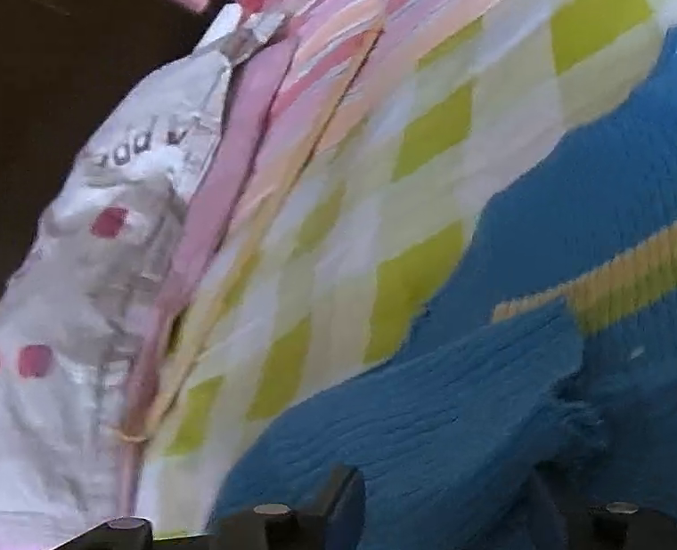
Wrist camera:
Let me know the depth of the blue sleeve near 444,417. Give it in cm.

17.7 centimeters

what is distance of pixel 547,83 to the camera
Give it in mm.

290 millimeters

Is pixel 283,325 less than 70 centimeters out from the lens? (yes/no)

yes

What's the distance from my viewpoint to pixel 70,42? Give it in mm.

1152 millimeters

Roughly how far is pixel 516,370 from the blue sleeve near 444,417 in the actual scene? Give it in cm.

2.3 centimeters

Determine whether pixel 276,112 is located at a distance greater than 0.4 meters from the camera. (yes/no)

yes

